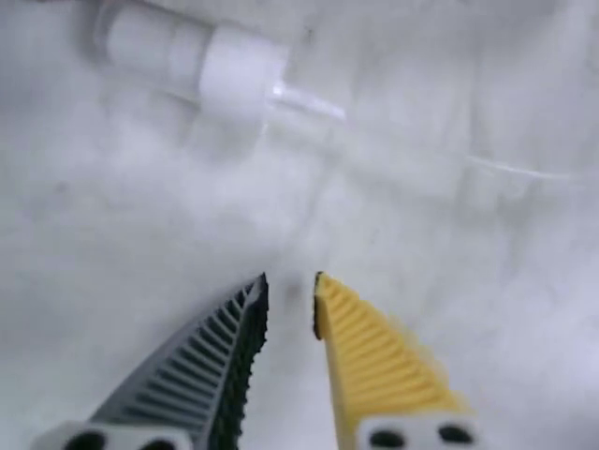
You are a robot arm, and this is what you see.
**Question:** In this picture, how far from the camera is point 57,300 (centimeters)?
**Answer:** It's roughly 13.7 cm from the lens.

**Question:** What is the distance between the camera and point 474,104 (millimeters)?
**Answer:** Estimated at 130 mm.

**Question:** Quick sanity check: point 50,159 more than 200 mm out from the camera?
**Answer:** no

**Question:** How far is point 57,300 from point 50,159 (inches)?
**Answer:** Estimated: 1.8 in.

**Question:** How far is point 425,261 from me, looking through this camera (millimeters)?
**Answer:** Point 425,261 sits about 155 mm away.

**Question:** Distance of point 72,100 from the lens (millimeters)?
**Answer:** Somewhere near 123 mm.

